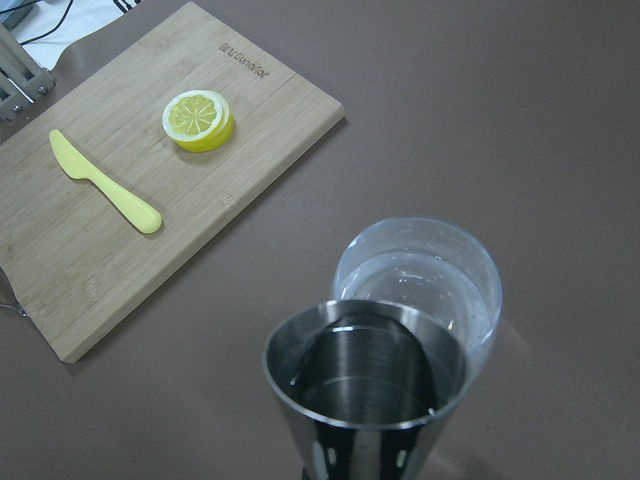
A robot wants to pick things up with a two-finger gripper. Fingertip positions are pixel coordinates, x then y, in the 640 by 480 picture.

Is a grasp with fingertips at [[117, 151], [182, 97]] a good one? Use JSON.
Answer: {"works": false, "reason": "slips"}

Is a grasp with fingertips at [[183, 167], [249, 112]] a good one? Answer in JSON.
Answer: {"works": false, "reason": "slips"}

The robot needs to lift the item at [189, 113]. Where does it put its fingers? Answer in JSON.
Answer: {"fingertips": [[161, 145], [240, 106]]}

